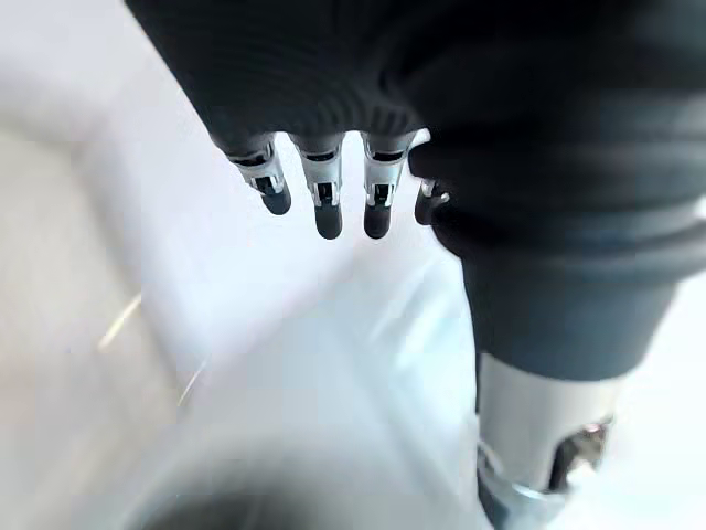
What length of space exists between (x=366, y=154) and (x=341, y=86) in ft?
0.238

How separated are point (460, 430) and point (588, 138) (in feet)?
0.809

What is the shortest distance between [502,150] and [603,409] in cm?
6.1

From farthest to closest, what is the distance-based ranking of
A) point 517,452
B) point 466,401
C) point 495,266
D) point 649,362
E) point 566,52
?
point 649,362 > point 466,401 > point 517,452 > point 495,266 > point 566,52

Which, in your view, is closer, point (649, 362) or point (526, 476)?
point (526, 476)

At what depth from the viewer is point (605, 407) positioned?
0.076m

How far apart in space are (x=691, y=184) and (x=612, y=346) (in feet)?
0.100

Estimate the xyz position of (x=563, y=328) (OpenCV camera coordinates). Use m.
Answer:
(0.038, 0.008, 0.065)

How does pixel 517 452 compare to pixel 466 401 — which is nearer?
pixel 517 452

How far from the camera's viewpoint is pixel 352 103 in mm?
74

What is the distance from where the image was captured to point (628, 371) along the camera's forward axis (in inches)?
2.76

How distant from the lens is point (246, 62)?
0.071m

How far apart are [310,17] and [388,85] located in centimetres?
1.8

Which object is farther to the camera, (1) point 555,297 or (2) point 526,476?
(2) point 526,476

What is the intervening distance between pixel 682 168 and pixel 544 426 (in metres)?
0.057

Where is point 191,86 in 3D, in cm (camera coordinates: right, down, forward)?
(-3.9, -4.6, 8.0)

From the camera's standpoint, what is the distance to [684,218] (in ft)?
0.172

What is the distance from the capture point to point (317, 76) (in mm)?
70

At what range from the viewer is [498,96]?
0.051m

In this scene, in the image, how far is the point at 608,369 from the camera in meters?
0.069

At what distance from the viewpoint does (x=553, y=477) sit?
3.31 inches

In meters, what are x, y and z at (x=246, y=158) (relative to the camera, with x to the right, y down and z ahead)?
(-0.046, -0.051, 0.139)

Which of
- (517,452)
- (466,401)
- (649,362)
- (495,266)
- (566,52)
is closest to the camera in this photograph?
(566,52)
